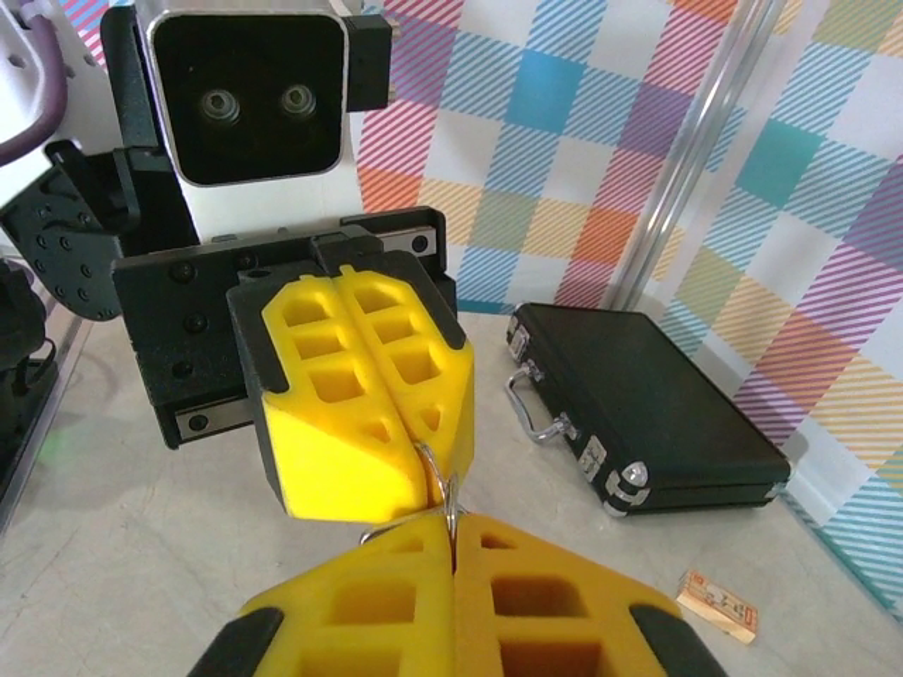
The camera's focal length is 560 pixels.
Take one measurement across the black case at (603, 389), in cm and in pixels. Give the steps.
Real size ≈ 30.6 cm
Opposite edges: (521, 306), (717, 505)
Size in pixels = √((717 - 521)² + (505 - 306)²) = 279 px
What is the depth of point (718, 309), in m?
0.75
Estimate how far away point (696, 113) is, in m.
0.76
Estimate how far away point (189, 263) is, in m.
0.14
